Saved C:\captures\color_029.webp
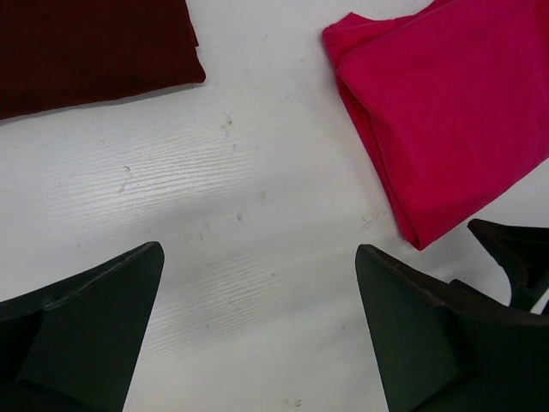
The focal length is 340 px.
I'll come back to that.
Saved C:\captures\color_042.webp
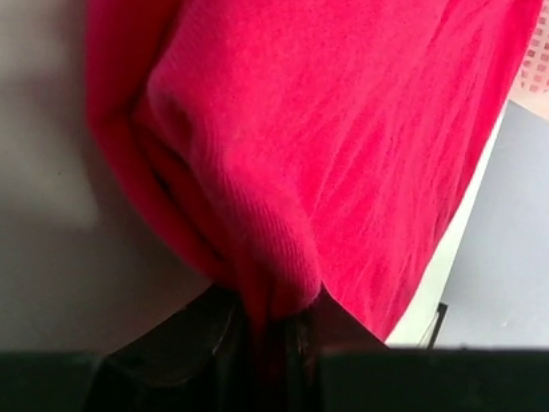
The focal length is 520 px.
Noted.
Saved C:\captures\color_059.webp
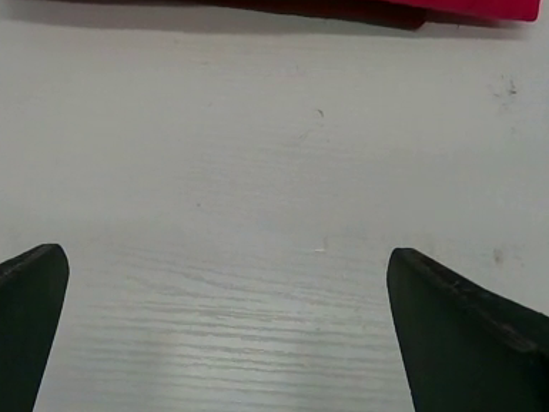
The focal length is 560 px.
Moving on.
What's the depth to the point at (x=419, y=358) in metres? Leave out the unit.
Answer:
0.13
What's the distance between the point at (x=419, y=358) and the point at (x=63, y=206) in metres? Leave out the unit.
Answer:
0.18
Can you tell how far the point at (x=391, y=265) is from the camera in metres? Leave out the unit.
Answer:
0.15
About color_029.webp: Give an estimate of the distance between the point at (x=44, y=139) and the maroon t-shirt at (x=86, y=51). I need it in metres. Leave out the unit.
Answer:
0.08
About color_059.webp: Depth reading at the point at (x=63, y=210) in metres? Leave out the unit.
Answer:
0.25
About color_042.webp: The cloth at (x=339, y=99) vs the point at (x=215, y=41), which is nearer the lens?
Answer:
point at (x=215, y=41)
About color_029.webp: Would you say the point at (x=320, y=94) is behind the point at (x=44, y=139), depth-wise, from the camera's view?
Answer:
Yes.
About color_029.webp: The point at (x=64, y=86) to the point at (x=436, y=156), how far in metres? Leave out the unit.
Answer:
0.33
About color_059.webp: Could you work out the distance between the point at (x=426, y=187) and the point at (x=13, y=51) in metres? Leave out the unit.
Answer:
0.21
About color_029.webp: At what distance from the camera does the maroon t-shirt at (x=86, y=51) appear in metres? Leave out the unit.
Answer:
0.24
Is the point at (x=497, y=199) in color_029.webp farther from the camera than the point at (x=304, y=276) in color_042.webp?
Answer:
Yes.
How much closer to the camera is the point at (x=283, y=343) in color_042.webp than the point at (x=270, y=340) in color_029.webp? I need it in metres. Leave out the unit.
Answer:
0.22
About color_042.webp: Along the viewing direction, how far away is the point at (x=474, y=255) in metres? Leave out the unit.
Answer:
0.81
